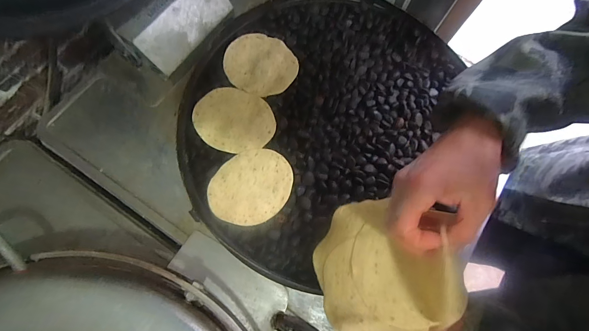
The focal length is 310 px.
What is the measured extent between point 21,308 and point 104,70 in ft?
1.441

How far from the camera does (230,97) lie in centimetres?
55.9

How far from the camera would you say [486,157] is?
26.8 centimetres

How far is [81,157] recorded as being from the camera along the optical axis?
1.843ft

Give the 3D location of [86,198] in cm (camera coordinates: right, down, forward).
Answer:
(-36.8, 5.8, 54.9)

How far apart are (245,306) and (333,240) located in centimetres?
20.7

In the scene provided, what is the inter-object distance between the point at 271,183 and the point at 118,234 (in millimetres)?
278

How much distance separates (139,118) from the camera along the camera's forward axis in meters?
0.602

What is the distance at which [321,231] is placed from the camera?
0.509 metres

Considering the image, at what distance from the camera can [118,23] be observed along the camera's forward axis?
0.519 metres

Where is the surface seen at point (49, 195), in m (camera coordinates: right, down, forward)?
(-0.437, 0.054, 0.551)

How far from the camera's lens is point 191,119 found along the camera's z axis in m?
0.536

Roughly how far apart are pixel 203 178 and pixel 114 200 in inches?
6.80

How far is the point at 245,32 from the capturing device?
0.584 meters

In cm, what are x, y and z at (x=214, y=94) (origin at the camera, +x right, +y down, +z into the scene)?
(-14.5, -12.7, 55.7)

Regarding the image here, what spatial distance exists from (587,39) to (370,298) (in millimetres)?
331

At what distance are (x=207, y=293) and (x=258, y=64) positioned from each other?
0.401m

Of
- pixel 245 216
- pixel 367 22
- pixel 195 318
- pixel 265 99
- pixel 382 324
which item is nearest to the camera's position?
pixel 382 324

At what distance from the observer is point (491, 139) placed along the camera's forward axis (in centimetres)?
27.4

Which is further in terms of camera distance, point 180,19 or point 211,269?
point 180,19

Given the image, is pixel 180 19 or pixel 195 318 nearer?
pixel 195 318

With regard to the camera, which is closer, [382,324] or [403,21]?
[382,324]

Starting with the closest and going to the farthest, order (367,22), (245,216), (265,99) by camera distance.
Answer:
(245,216) < (265,99) < (367,22)
